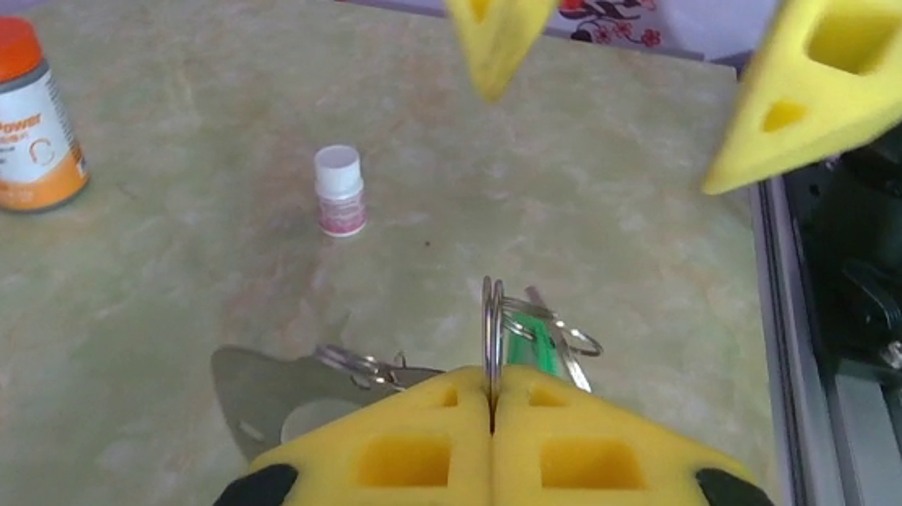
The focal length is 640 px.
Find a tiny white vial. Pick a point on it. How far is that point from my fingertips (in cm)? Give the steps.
Where the fingertips would meet: at (492, 360), depth ≈ 9.5 cm
Tiny white vial: at (339, 171), depth ≈ 36.6 cm
Ahead = object depth - fingertip depth = 36.6 - 9.5 = 27.1 cm
Right of the fingertips ≈ -8.5 cm
Down from the fingertips ≈ -2.4 cm
Straight-line distance = √(ahead² + right² + down²) = √(27.1² + (-8.5)² + (-2.4)²) = 28.5 cm
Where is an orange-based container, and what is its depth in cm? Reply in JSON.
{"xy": [21, 141], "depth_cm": 36.3}
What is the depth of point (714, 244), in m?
0.406
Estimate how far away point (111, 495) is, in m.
0.255
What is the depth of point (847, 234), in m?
0.362
